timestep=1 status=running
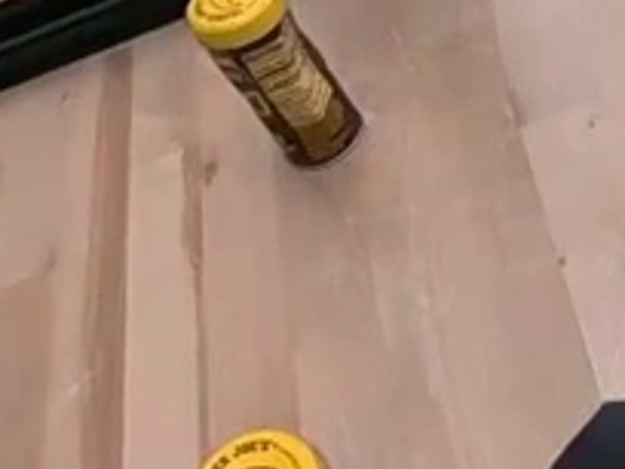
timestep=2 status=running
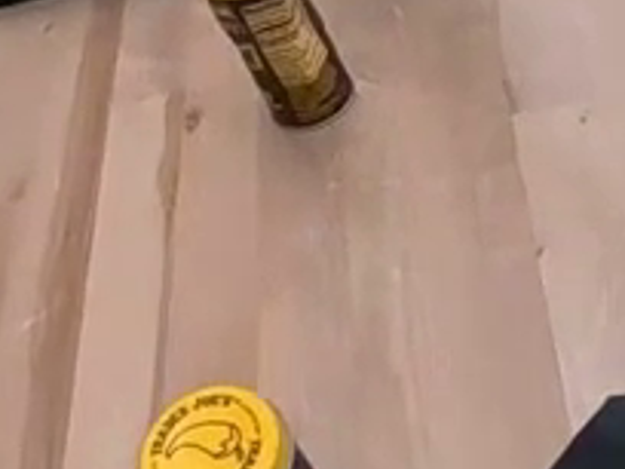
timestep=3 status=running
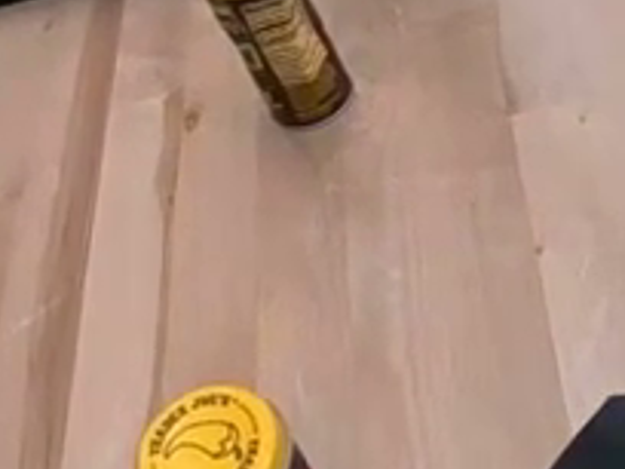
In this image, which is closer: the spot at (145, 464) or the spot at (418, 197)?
The spot at (145, 464)
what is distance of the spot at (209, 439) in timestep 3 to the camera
Approximately 34.1 cm
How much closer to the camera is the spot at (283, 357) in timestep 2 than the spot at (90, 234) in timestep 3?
9.4 cm
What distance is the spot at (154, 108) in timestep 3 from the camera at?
Approximately 62.5 cm
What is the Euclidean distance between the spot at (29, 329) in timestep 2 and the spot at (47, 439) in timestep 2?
Approximately 7.0 cm
